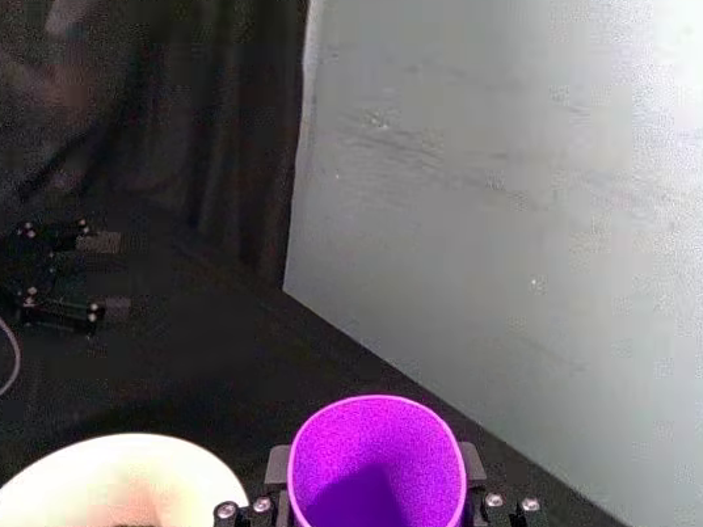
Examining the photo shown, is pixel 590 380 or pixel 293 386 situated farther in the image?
pixel 590 380

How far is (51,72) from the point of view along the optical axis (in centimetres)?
73.3

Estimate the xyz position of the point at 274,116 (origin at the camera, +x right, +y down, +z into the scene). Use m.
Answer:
(-0.139, -0.266, 0.932)

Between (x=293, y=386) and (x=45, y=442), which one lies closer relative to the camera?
(x=45, y=442)

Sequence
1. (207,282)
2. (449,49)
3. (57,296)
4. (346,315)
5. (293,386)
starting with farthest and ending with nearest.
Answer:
(346,315) > (449,49) > (207,282) > (57,296) > (293,386)

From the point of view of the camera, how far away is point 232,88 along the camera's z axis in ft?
2.92

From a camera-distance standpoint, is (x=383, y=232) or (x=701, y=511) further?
(x=383, y=232)

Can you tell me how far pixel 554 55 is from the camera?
66.6cm

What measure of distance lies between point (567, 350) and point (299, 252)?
1.826ft

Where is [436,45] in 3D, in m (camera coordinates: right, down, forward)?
(0.125, -0.324, 0.774)

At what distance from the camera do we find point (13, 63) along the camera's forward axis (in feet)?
2.30

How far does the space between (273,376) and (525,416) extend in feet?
1.53

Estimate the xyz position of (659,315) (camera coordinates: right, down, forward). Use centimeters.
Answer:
(37.8, 6.4, 64.0)

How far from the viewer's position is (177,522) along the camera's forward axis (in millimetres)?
314

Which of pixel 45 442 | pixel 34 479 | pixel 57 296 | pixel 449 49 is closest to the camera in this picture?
pixel 34 479

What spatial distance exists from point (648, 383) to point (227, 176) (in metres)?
0.74

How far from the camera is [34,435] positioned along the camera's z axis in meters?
0.40

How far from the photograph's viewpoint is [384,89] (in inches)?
33.48

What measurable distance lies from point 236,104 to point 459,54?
0.39 m

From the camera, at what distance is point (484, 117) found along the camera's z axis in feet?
2.44

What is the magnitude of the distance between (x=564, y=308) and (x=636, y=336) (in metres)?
0.09

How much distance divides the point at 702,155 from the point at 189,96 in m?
0.74

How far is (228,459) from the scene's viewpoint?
408 mm
